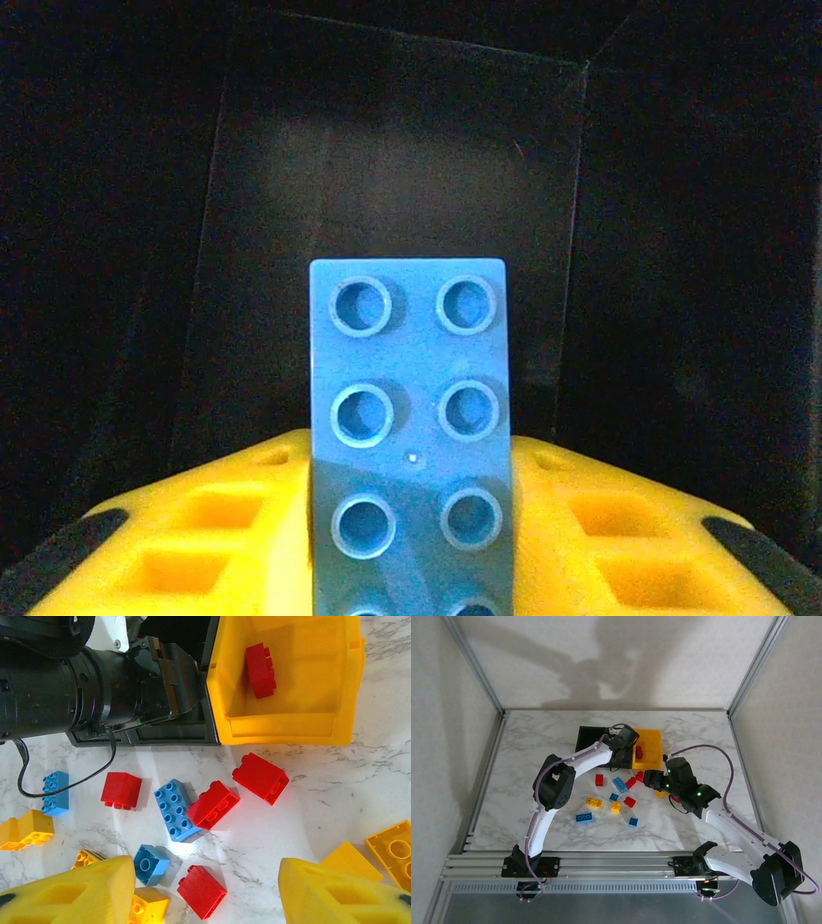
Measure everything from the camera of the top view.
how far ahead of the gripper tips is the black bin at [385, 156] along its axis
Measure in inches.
2.7 in.
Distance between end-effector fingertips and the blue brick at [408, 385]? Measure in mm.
25 mm.
